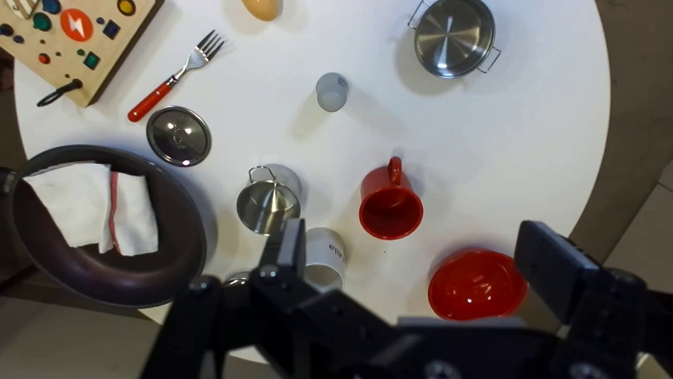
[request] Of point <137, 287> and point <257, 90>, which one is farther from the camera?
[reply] It's point <137, 287>.
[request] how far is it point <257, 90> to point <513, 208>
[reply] Close to 45 cm.
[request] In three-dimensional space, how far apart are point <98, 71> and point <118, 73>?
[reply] roughly 3 cm
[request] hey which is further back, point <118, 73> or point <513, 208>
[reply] Point <513, 208> lies farther out.
